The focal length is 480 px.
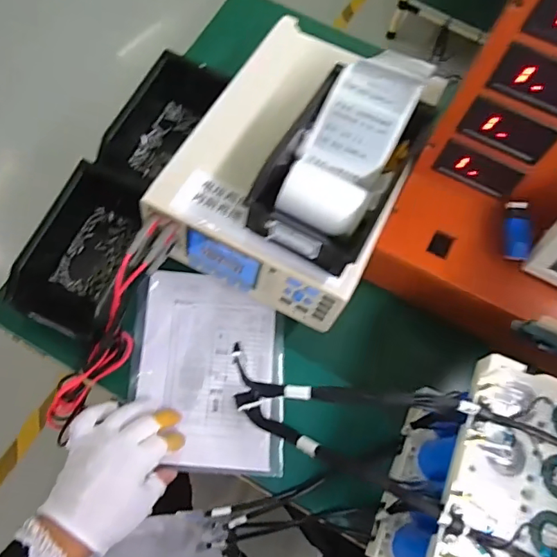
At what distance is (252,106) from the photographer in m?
0.524

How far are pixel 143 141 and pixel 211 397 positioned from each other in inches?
13.28

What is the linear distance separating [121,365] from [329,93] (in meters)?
0.337

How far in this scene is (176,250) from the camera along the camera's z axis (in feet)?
1.593

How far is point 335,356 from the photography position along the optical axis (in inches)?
21.76

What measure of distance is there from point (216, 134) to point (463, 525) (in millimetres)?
402

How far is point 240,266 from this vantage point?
478 mm

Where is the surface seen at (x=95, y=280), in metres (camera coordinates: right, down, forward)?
(-0.213, 0.002, 0.539)

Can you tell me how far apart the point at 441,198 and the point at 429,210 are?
17 mm

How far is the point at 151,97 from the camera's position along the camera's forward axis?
0.638 m

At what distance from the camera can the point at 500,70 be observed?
435 mm

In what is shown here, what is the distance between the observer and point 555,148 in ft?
1.520

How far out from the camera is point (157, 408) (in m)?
0.483

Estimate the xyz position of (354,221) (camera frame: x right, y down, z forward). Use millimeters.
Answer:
(62, -48, 423)

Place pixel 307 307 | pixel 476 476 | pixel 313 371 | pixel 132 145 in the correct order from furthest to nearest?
1. pixel 132 145
2. pixel 313 371
3. pixel 307 307
4. pixel 476 476

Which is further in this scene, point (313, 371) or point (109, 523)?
point (313, 371)

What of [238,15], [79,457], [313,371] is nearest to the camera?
[79,457]

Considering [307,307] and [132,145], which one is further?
[132,145]

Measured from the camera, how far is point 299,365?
548mm

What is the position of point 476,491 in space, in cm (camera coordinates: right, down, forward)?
(14.1, 15.5, 36.1)

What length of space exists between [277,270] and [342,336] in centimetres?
15.2

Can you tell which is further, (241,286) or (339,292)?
(241,286)

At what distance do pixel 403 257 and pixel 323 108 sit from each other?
164 mm
